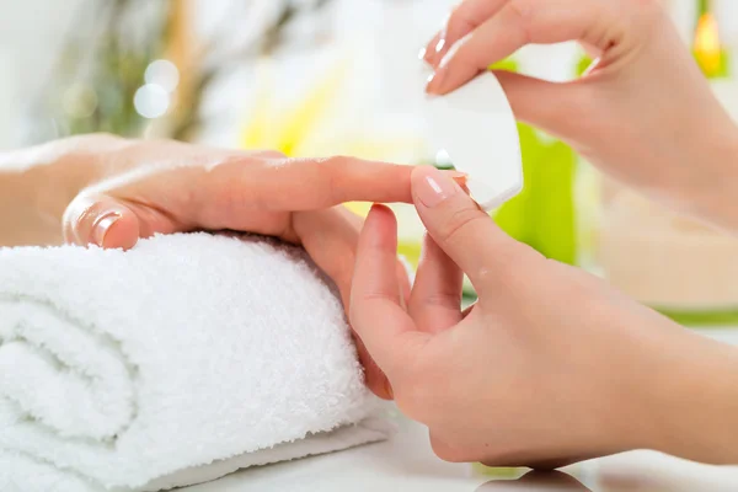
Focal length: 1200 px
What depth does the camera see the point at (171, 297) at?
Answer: Approx. 529 millimetres
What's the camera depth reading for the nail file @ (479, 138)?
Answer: Approx. 588 millimetres
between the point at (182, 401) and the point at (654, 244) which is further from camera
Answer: The point at (654, 244)
